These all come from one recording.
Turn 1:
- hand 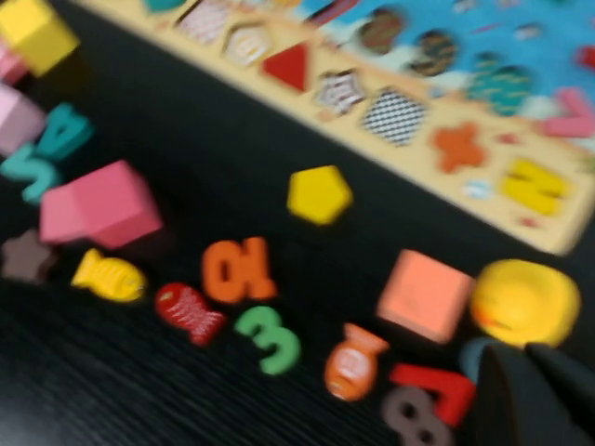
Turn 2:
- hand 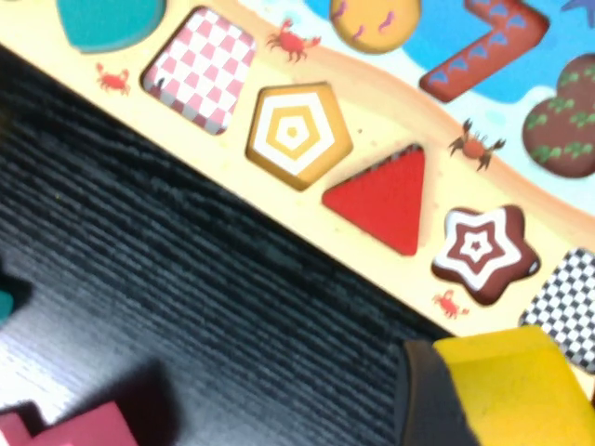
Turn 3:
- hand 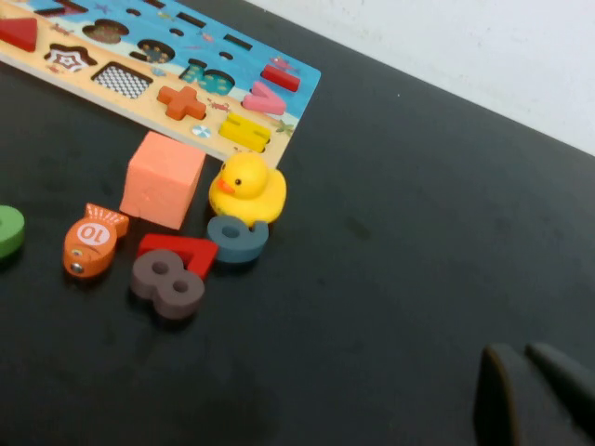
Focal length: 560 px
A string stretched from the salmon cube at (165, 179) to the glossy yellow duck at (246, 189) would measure 4.9 centimeters.
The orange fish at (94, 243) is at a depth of 28.8 centimeters.
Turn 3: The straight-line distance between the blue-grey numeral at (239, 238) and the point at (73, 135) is 12.9 centimeters.
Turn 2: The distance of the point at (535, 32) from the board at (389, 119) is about 5.3 centimeters.
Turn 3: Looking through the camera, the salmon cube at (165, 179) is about 31.0 centimeters away.
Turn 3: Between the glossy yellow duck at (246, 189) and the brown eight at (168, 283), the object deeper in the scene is the glossy yellow duck.
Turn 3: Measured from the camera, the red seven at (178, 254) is 30.6 centimeters away.
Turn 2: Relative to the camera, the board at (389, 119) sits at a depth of 18.8 centimeters.
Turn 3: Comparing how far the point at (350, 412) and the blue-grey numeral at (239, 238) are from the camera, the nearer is the point at (350, 412).
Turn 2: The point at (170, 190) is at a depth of 20.2 centimeters.
